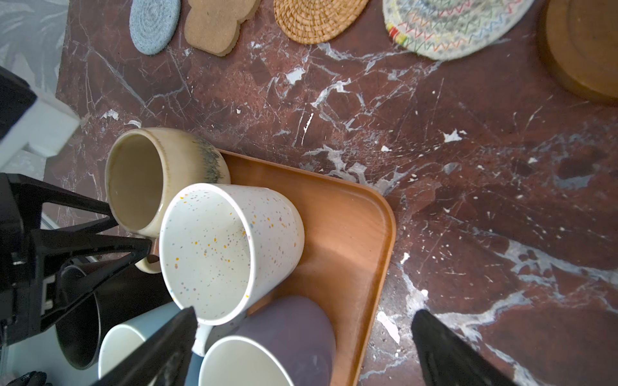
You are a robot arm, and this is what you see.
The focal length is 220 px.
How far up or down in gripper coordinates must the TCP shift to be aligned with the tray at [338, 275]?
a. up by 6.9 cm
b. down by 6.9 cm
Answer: b
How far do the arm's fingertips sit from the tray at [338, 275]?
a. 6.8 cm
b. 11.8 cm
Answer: b
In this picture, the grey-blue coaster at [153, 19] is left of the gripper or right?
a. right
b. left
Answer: b
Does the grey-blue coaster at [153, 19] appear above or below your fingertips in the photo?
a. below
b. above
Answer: b
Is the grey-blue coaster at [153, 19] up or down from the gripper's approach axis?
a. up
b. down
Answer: a
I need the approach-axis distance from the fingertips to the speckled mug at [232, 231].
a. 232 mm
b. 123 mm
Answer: b
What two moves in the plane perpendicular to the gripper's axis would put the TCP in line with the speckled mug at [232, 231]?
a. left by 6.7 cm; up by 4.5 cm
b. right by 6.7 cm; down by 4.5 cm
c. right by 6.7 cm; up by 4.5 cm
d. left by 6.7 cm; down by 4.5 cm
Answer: d
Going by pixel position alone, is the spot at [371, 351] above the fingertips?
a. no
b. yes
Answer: a
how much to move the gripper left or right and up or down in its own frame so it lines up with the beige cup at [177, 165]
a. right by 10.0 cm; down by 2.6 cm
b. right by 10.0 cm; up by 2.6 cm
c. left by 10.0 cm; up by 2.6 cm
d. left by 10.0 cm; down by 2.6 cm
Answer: c
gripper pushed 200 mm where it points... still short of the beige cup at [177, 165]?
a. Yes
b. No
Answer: b
